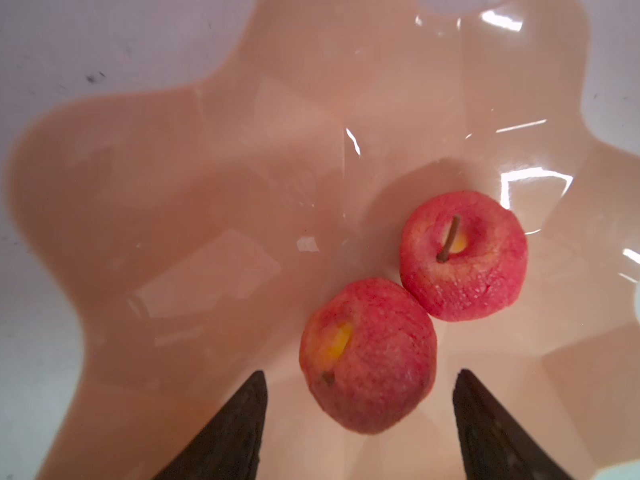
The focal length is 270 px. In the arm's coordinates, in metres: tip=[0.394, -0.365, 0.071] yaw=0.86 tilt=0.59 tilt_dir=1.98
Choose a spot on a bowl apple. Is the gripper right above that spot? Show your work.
Bowl apple: pixel (368, 342)
Going straight down, the gripper lands at: (348, 378)
Offset right in the picture ≈ 0.008 m
Offset up in the picture ≈ 0.012 m
Picture right, in the arm's axes = (cos(yaw), sin(yaw)) = (cos(0.86), sin(0.86)) = (0.652, 0.758)
Picture up, in the arm's axes = (-sin(yaw), cos(yaw)) = (-0.758, 0.652)
Move = offset right × picture right + offset up × picture up = 0.008 × (0.652, 0.758) + 0.012 × (-0.758, 0.652) = (-0.004, 0.014) m
Target = tip + move = (0.394, -0.365) + (-0.004, 0.014) = (0.390, -0.351) m
Length of the move = √((-0.004)² + 0.014²) = 0.015 m
Lined up (within 0.02 m)? 0.015 < 0.02, so yes
